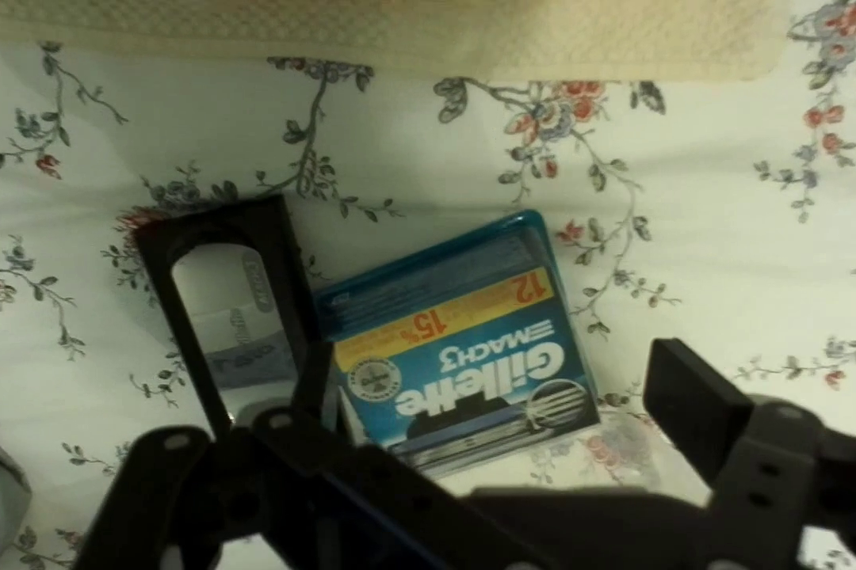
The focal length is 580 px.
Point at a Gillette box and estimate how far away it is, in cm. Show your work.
Location: (468, 385)
Endpoints: (422, 251), (491, 458)
Apparent size = sqrt((491 - 422)^2 + (458 - 251)^2) = 218 px
Real size ≈ 9.8 cm
Distance = focal length * real size / apparent size = 580 * 9.8 / 218 = 26.1 cm
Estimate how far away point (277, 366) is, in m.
0.252
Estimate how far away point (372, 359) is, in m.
0.240
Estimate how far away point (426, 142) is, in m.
0.221
